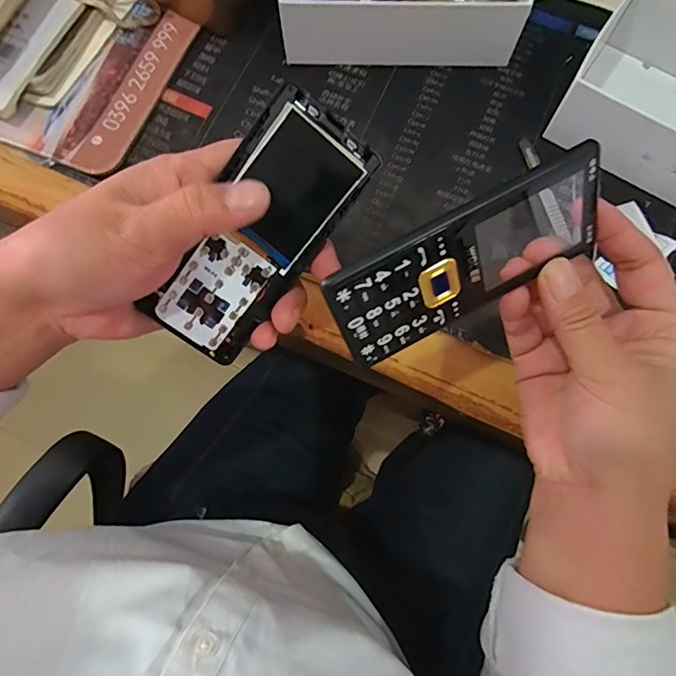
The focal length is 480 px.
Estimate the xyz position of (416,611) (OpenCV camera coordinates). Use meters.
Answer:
(0.075, 0.262, 0.459)

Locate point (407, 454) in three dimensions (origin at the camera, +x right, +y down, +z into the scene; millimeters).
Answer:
(90, 150, 619)

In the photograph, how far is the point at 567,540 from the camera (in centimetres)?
23.5

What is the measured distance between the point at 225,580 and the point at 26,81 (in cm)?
35.8

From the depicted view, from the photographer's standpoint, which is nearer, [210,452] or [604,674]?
[604,674]

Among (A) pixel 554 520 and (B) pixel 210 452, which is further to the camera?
(B) pixel 210 452

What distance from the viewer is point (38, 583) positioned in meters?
0.216

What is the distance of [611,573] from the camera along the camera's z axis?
218 millimetres

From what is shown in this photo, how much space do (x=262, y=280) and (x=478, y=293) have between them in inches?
4.00

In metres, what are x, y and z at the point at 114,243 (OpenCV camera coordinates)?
(-0.091, -0.038, 0.195)

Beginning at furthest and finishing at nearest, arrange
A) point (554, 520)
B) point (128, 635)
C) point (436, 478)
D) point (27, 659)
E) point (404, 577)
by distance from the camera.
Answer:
point (436, 478), point (404, 577), point (554, 520), point (128, 635), point (27, 659)

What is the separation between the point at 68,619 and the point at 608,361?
0.858 ft

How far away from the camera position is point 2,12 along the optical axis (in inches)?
13.00

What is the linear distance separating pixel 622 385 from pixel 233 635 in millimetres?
206

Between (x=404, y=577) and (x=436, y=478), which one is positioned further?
(x=436, y=478)

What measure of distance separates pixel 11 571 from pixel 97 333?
112 millimetres

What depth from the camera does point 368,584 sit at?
0.471 metres

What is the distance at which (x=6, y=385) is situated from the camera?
0.843 ft

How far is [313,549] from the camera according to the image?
1.197ft

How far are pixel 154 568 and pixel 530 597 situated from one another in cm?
19.4

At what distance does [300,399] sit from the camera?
1.814 ft

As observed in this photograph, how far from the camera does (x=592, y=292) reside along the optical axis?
24.1 cm

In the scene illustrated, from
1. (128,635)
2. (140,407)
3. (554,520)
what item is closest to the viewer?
(128,635)
